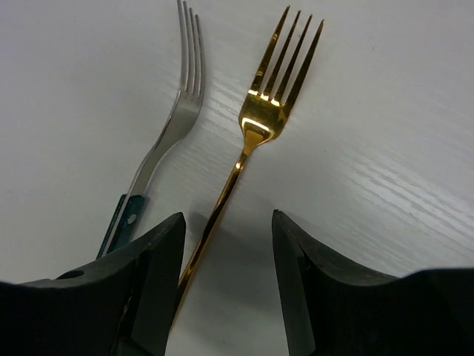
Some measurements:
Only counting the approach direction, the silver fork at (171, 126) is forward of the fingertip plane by 31 millimeters.
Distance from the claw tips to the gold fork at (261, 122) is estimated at 50 millimeters.
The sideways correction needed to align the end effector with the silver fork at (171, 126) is 27 millimeters left.
